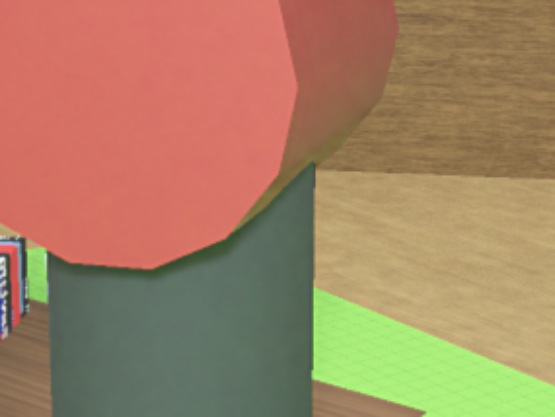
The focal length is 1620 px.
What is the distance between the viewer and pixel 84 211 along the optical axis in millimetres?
371

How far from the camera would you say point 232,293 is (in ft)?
1.278

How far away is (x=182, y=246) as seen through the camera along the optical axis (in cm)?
36.6

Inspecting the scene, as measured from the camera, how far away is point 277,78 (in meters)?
0.350

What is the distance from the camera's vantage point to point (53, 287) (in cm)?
41.0

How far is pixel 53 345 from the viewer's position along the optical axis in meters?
0.416

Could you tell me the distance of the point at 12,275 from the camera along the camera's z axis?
0.799 metres
